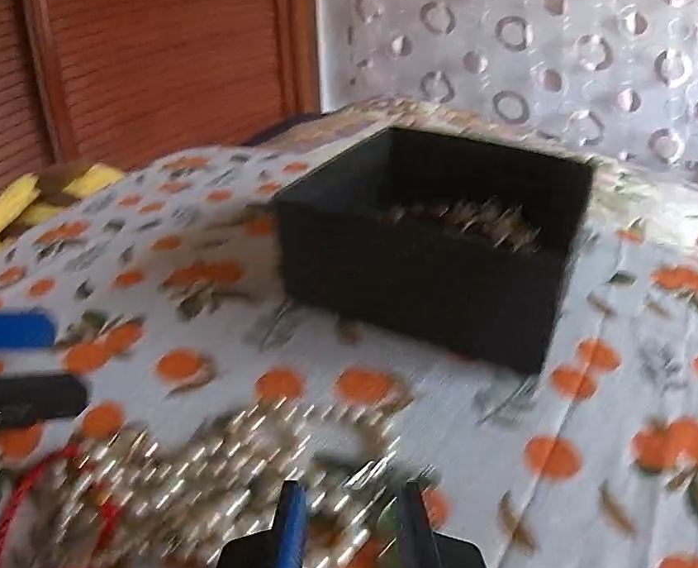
Measured in 3D, the distance from the surface at (660, 231) to the surface at (616, 130) is 113.1 cm.
The image puts the surface at (277, 26) at a depth of 126.0 cm.
The image puts the surface at (325, 253) at a depth of 22.2 cm.
The camera's distance to the surface at (616, 130) comes out to 180.4 cm.
Comparing the surface at (660, 231) with the surface at (90, 306), the nearer to the camera is the surface at (90, 306).
Relative to the camera, the surface at (63, 501) sits at a depth of 15.1 cm.
The depth of the surface at (68, 546) is 14.0 cm.
